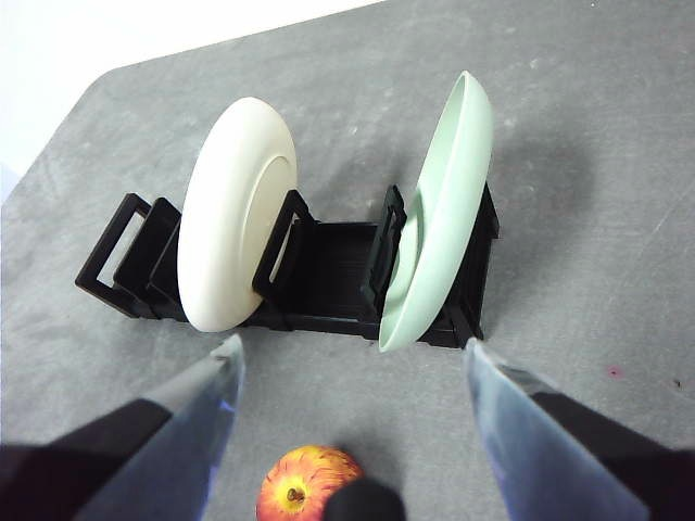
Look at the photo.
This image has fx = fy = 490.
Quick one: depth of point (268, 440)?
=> Roughly 406 mm.
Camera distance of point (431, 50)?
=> Roughly 603 mm.
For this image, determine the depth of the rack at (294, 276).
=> Roughly 468 mm.
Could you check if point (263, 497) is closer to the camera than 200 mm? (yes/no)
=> No.
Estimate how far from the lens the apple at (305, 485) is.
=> Roughly 311 mm.
